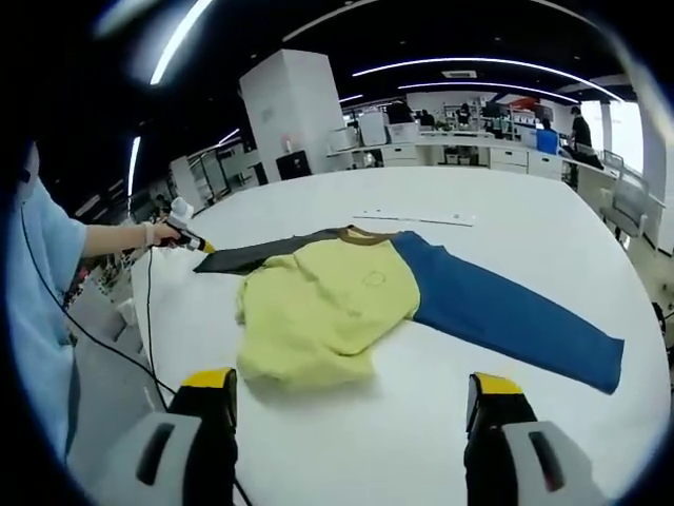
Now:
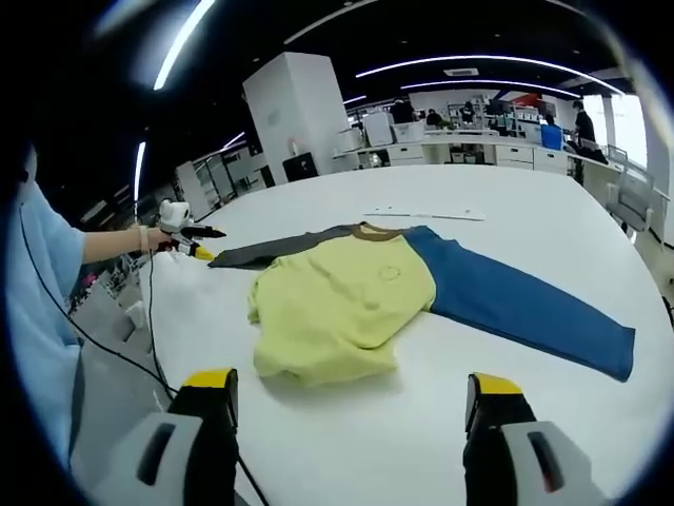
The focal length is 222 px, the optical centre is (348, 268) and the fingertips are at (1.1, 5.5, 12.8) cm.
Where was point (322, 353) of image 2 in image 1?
[303, 358]
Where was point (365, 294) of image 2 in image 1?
[349, 300]
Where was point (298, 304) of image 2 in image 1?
[283, 307]
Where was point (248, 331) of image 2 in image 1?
[234, 332]
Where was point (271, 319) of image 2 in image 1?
[256, 322]
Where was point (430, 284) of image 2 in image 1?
[414, 291]
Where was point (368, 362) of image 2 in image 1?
[347, 368]
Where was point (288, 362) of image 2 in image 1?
[269, 365]
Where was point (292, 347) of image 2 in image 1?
[274, 351]
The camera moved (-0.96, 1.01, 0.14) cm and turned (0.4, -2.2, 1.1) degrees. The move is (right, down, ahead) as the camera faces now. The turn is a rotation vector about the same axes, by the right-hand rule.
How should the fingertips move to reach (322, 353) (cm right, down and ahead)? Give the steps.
Match in image 1: (303, 358)
Lens distortion: too large to triangulate
Estimated depth ≈ 18.8 cm
Right of the camera ≈ -2.4 cm
Down from the camera ≈ 7.6 cm
From the fingertips = (right, down, depth) - fingertips = (-2.4, 7.6, 18.8) - (1.1, 5.5, 12.8) = (-3.5, 2.1, 6.0) cm
Between the fingers? no
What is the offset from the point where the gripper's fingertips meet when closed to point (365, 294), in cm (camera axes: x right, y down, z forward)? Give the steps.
Match in image 1: (349, 300)
Lens distortion: small
With the camera's turn undone = (349, 300) rotated by (-0.4, 2.2, -1.1) degrees = (358, 302)
Shift in y = 302 - 294 = 8 px, too small to triangulate
Estimated depth ≈ 30.0 cm
Right of the camera = (x - centre x) * depth / focal length = (365 - 348) * 30.0 / 222 = 2.3 cm
Down from the camera = (y - centre y) * depth / focal length = (294 - 268) * 30.0 / 222 = 3.5 cm
From the fingertips = (right, down, depth) - fingertips = (2.3, 3.5, 30.0) - (1.1, 5.5, 12.8) = (1.2, -2.0, 17.2) cm
Between the fingers? no
